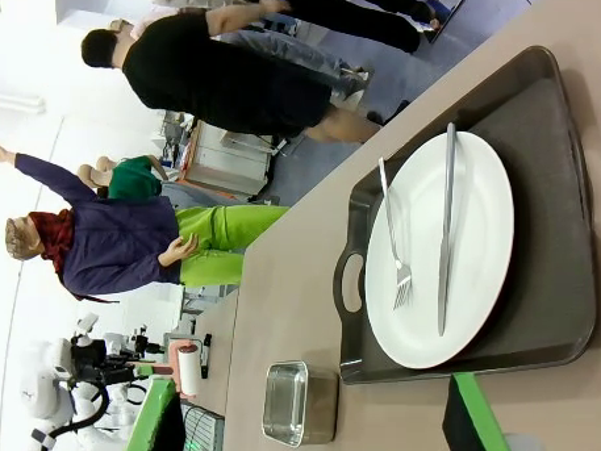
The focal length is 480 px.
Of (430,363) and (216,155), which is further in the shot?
(216,155)

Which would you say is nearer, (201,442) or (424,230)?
(424,230)

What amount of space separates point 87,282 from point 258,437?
138.9 cm

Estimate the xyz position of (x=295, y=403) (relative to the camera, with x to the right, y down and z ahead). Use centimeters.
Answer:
(-1.1, 30.2, 77.7)

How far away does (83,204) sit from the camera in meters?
2.088

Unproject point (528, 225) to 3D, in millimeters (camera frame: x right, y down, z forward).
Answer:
(203, -2, 395)

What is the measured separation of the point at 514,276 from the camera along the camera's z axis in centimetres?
39.7

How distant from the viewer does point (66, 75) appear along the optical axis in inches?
181.36

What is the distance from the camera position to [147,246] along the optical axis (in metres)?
2.059

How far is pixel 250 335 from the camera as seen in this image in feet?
3.771

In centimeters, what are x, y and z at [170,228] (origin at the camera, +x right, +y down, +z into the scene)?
(-59.5, 0.7, 212.8)

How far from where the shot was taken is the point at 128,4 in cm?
398.6

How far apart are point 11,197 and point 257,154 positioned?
107.08 inches

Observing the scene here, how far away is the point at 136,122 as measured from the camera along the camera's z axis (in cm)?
534.3

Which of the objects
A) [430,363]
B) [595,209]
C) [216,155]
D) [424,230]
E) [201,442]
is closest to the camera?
[595,209]

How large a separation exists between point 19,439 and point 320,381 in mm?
4506

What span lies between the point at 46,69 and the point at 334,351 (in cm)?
505.7

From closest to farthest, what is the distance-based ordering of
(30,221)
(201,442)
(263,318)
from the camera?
(263,318) < (30,221) < (201,442)

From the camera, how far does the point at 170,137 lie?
476.8 cm

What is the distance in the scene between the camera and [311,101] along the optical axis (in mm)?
1771

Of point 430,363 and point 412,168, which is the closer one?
point 430,363

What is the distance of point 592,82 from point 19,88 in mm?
5616

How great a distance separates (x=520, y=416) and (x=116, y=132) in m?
5.513
